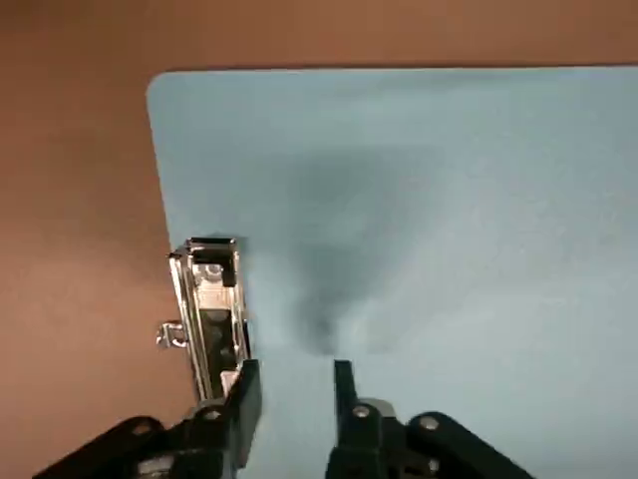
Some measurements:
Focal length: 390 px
1. My fingers vs the clip near (x=204, y=309): how far apart, left to right? Give it in cm. Write numbers in words.
left by four centimetres
2. Work out whether, in its camera frame, the gripper shifts up or down to point straight at the clip near (x=204, y=309).
up
3. What depth does the camera see the clip near (x=204, y=309) at? Give it in cm. Write numbers in words.
sixteen centimetres
